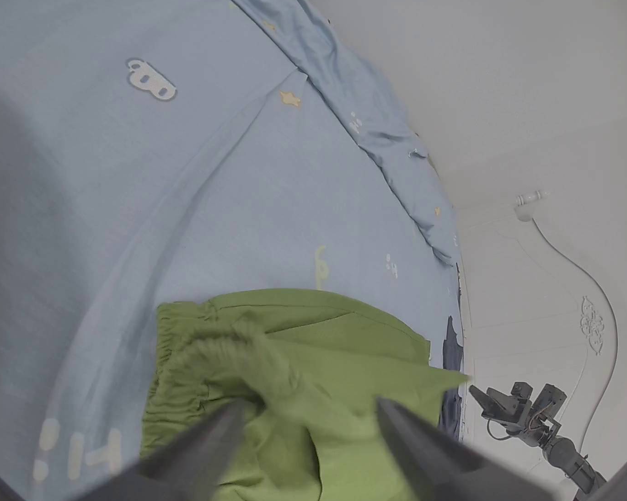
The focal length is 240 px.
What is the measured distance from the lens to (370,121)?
449 mm

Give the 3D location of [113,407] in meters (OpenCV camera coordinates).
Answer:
(-0.100, 0.074, 0.079)

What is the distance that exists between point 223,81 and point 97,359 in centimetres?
26.2

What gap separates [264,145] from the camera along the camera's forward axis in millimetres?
232

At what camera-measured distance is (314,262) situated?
0.239 m

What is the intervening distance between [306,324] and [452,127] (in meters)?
1.657

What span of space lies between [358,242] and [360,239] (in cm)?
1.2

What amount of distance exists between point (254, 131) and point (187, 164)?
9.5 centimetres

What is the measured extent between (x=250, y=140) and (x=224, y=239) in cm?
11.1

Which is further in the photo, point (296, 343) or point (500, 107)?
point (500, 107)

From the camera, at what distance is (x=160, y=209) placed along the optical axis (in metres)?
0.133

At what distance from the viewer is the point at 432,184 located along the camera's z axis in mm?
662

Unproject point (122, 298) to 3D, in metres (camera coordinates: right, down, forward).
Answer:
(-0.101, 0.023, 0.103)

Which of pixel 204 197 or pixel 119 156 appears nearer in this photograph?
pixel 119 156

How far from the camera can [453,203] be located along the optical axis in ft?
4.560

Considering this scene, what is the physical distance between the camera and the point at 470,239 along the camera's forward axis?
109.8 cm

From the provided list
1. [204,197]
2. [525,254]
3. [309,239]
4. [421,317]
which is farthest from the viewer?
[525,254]

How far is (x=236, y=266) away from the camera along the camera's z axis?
0.168 metres

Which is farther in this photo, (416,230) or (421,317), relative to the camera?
(416,230)

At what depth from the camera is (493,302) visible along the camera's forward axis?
0.866 metres

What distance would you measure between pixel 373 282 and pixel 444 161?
1589mm

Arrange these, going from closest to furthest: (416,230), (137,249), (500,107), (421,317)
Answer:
(137,249) < (421,317) < (416,230) < (500,107)

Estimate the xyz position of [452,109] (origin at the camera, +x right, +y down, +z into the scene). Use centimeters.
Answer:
(83.2, -87.1, 121.6)
